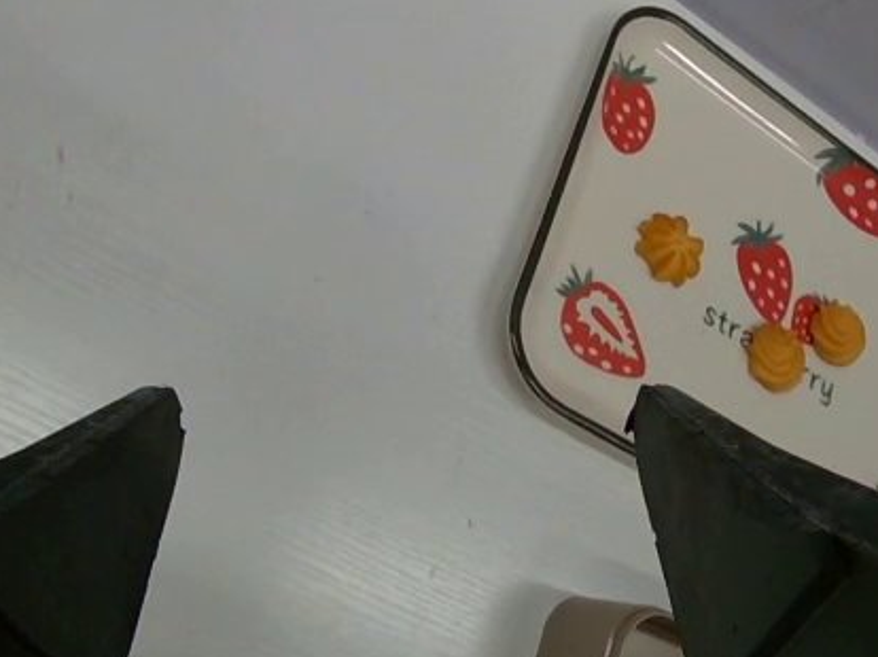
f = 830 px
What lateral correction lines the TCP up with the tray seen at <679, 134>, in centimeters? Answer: 15.2cm to the right
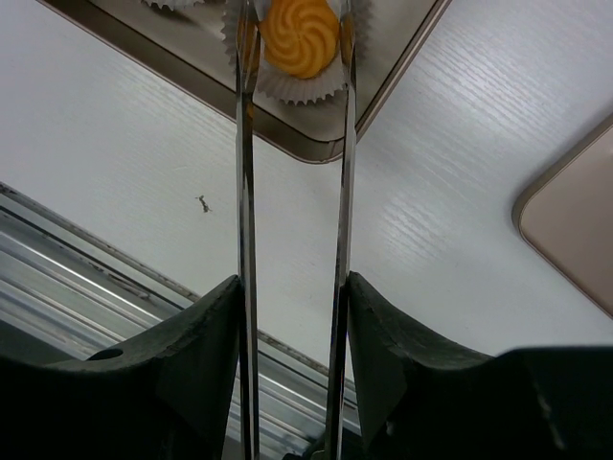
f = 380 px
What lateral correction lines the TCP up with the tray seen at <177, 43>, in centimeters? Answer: 6.8cm to the left
